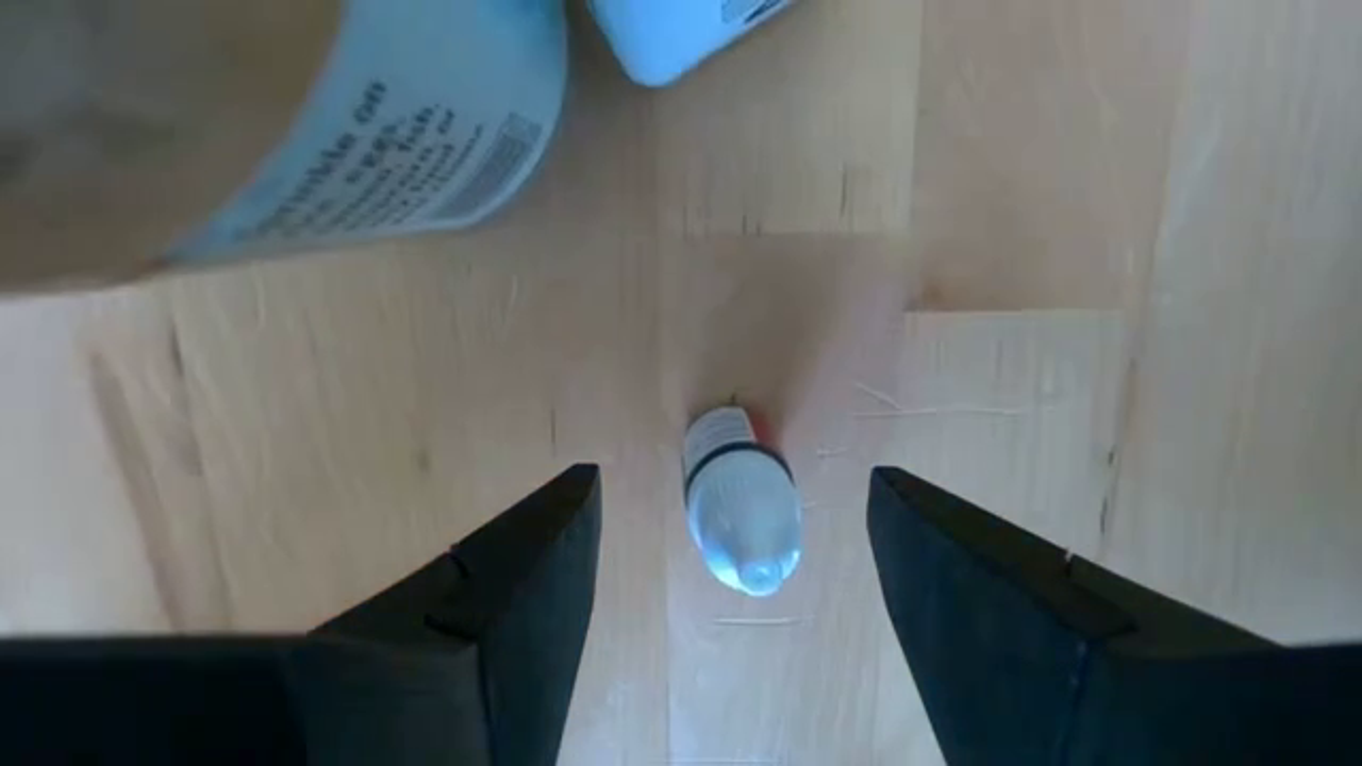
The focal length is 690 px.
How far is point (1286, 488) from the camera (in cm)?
14.3
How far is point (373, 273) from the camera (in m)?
0.131
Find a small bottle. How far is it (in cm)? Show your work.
Position in the image: (741, 501)
Edge pixels: (686, 505), (800, 495)
Apparent size = √((800 - 686)² + (505 - 495)²) = 114 px
Real size ≈ 1.8 cm
Distance from the camera = focal length · real size / apparent size = 690 · 1.8 / 114 = 10.9 cm
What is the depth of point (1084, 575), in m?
0.070
